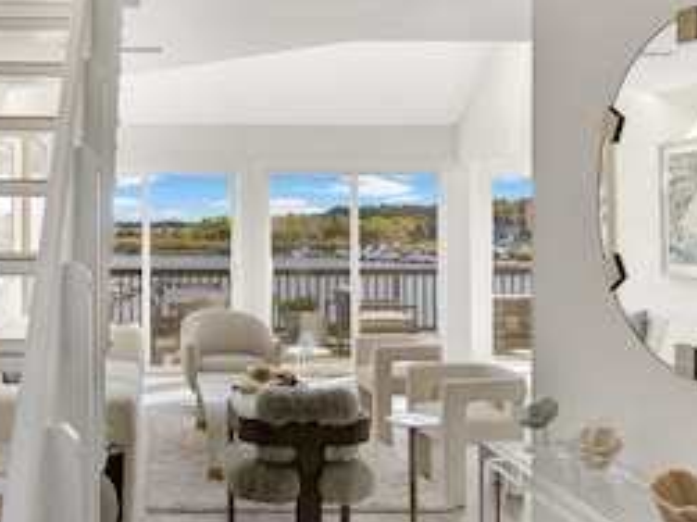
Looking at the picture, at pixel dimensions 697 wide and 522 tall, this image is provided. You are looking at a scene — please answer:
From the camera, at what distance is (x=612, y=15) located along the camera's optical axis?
3.05 m

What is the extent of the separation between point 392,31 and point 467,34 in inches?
15.5

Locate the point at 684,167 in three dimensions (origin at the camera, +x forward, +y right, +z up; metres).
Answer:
(2.67, 0.86, 0.25)

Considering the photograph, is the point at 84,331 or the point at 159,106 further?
the point at 159,106

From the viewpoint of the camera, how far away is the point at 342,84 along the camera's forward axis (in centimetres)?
898

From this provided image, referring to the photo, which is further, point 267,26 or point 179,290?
point 179,290

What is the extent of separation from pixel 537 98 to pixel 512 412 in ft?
8.84

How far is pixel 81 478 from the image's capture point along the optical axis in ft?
3.55

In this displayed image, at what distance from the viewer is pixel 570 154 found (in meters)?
3.31

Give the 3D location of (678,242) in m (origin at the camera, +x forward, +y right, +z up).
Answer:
(2.68, 0.84, 0.05)

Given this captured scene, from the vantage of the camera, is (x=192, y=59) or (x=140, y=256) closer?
(x=192, y=59)

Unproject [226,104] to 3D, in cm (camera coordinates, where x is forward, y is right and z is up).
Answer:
(905, -119, 152)

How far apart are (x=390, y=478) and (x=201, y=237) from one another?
425cm

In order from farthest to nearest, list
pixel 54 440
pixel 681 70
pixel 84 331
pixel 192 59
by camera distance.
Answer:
pixel 192 59 > pixel 681 70 > pixel 84 331 > pixel 54 440

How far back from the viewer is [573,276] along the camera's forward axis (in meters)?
3.28

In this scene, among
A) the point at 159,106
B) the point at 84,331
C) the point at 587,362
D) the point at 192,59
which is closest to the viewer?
the point at 84,331

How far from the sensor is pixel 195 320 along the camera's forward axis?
8.41 metres

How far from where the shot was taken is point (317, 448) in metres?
4.33

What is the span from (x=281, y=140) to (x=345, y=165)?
69cm

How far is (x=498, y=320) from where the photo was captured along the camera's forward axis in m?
9.73

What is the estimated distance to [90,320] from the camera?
133 centimetres

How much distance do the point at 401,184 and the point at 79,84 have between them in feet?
27.1

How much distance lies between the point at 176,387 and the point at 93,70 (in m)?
7.56
